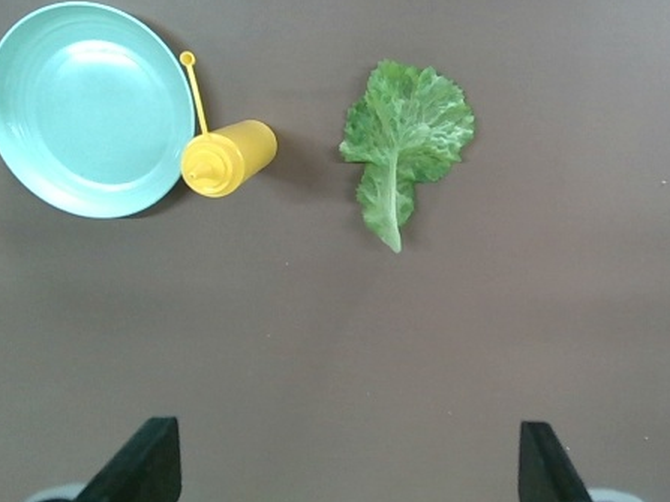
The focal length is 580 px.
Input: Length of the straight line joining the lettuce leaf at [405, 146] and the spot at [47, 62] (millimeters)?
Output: I get 347 millimeters.
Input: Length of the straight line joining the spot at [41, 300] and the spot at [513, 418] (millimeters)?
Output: I get 521 millimeters.
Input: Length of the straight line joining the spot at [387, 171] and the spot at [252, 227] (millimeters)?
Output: I get 152 millimeters.
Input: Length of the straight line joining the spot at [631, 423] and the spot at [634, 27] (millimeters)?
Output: I get 408 millimeters.
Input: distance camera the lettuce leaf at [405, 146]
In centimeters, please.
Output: 53.1 centimeters or so.
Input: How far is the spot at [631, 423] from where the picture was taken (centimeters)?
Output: It's 60.3 centimeters away.
